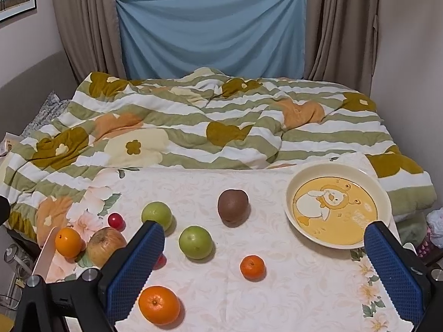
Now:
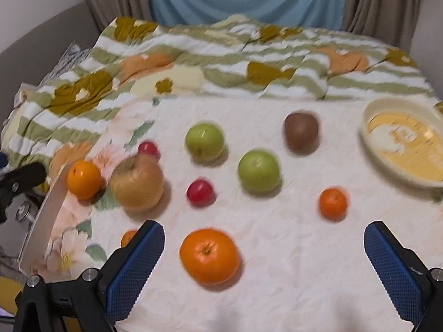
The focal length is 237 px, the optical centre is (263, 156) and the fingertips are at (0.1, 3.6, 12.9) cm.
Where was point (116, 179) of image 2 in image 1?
[92, 247]
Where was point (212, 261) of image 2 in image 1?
[159, 309]
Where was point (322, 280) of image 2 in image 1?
[242, 325]
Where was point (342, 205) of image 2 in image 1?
[258, 269]
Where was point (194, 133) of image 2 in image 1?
[147, 211]
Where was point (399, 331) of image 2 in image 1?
out of view
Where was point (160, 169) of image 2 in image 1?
[123, 239]
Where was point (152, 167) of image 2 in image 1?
[117, 238]
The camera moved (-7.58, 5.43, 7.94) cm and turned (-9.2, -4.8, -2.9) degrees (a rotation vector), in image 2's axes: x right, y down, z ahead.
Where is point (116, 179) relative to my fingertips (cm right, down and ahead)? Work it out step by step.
Same point in image 1: (92, 247)
Lens distortion: too large to triangulate
Estimated depth ≈ 23.4 cm
Right of the camera ≈ -16.8 cm
Down from the camera ≈ 2.6 cm
From the fingertips = (right, down, depth) − fingertips = (-16.8, 2.6, 23.4) − (0.1, 3.6, 12.9) = (-16.9, -1.0, 10.5) cm
Between the fingers? no
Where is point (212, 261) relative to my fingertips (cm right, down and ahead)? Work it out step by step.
Same point in image 1: (159, 309)
Lens distortion: too large to triangulate
Estimated depth ≈ 19.4 cm
Right of the camera ≈ -4.5 cm
Down from the camera ≈ 9.3 cm
From the fingertips = (right, down, depth) − fingertips = (-4.5, 9.3, 19.4) − (0.1, 3.6, 12.9) = (-4.6, 5.7, 6.5) cm
Between the fingers? no
